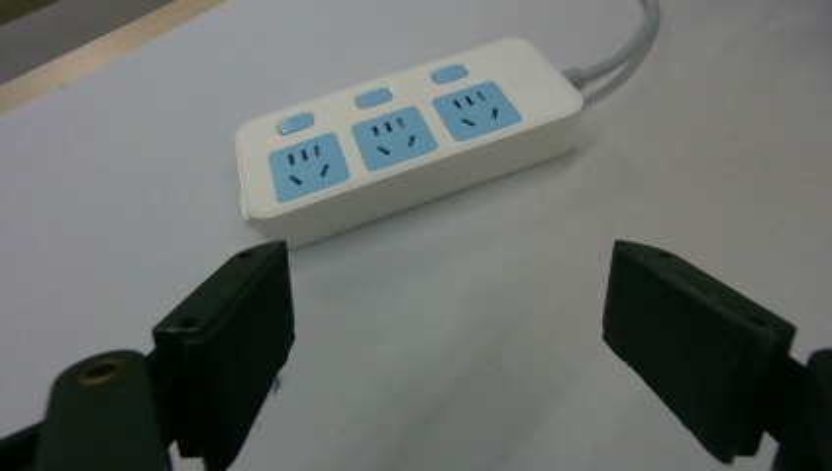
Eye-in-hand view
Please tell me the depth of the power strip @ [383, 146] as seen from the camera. about 199 mm
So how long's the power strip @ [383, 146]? about 169 mm
